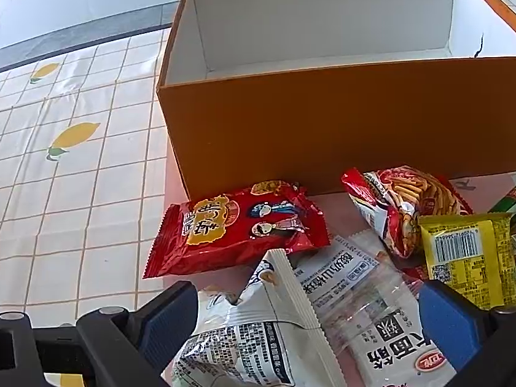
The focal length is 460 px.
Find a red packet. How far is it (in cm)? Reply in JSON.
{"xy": [239, 226], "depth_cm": 30.4}
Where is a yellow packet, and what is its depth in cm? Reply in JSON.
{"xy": [471, 257], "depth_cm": 28.0}
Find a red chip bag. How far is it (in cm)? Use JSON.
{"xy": [405, 204], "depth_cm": 29.3}
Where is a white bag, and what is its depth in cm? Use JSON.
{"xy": [250, 341], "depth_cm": 21.4}
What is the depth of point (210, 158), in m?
0.332
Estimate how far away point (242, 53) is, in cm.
50.1
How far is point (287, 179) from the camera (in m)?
0.353
